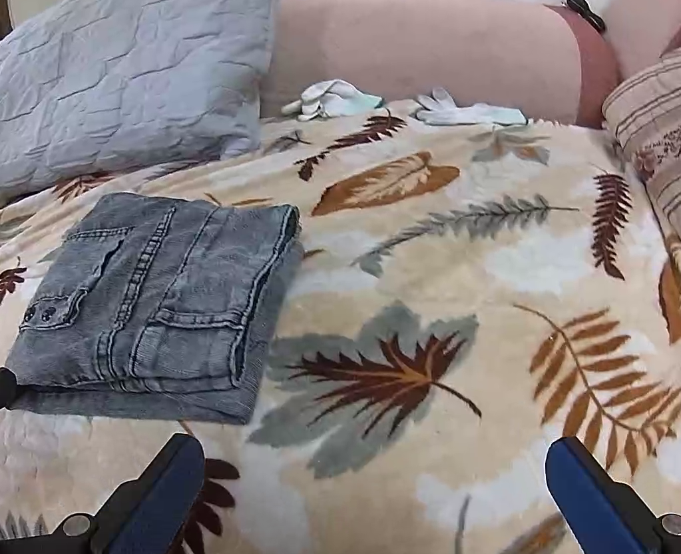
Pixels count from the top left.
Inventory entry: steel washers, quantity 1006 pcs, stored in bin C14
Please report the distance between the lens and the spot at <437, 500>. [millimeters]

~200 mm

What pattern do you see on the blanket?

Brown, rust and grey leaves

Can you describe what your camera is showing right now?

A folded piece of grey denim clothing lies on a patterned blanket, with cushions and some white gloves toward the back and my gripper at the bottom edge.

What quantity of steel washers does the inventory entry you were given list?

1006 pcs

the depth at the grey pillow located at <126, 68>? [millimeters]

~468 mm

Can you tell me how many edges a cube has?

A cube has twelve edges.

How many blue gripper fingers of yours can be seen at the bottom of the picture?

Two of my blue gripper fingers can be seen.

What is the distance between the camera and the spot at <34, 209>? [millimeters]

~494 mm

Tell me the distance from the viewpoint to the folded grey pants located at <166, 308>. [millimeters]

~253 mm

